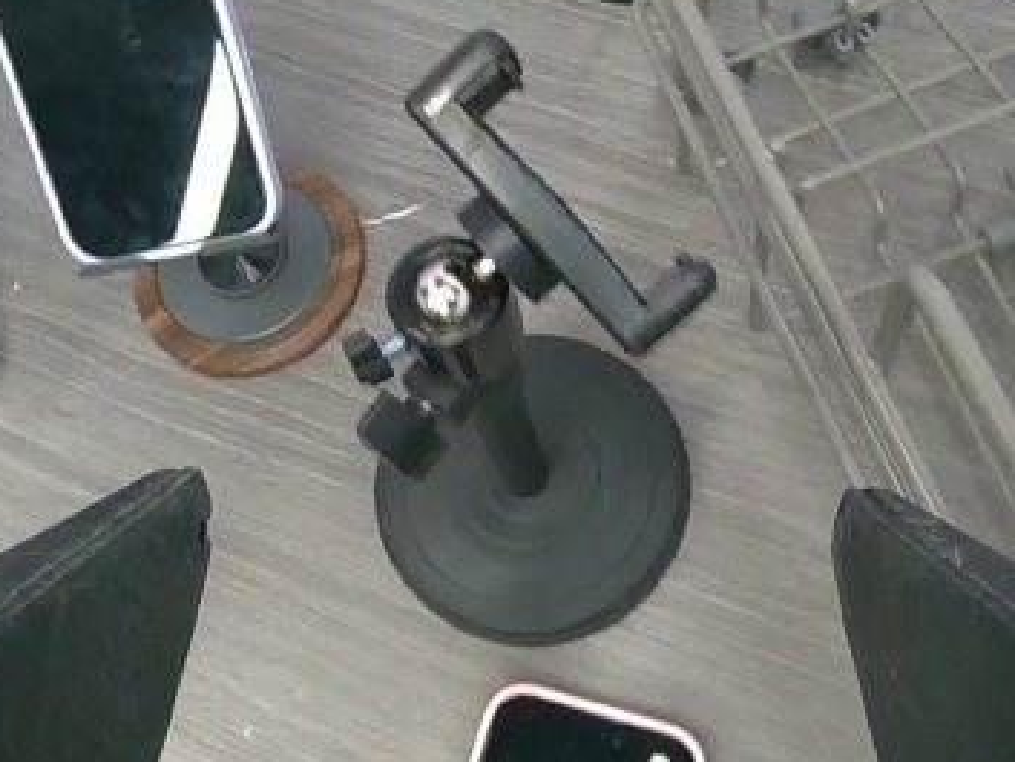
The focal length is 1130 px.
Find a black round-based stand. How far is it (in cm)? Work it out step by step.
Position in the image: (542, 567)
Endpoints: (427, 604), (664, 403)
Apparent span = √((664 − 427)² + (604 − 403)²) = 311 px
Physical span ≈ 10.8 cm
Depth = focal length × physical span ÷ apparent span = 1130 × 10.8 ÷ 311 = 39.2 cm
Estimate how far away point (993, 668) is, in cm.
9.7
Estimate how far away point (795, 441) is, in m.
0.40
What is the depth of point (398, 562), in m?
0.39
